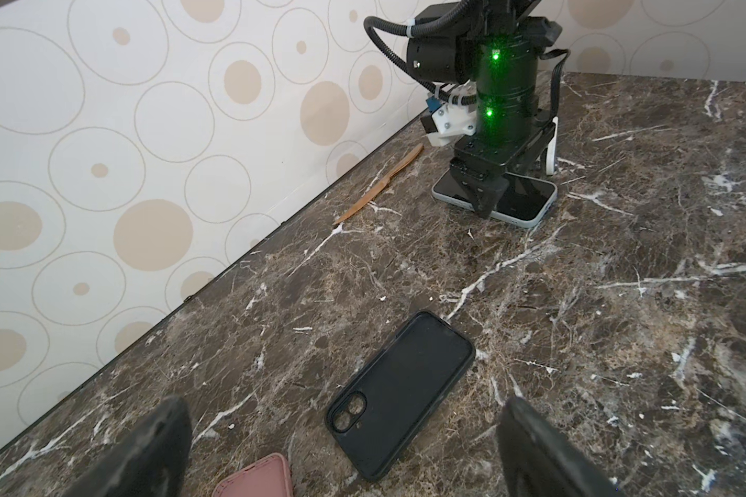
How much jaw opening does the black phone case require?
Around 76 mm
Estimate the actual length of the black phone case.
Around 150 mm
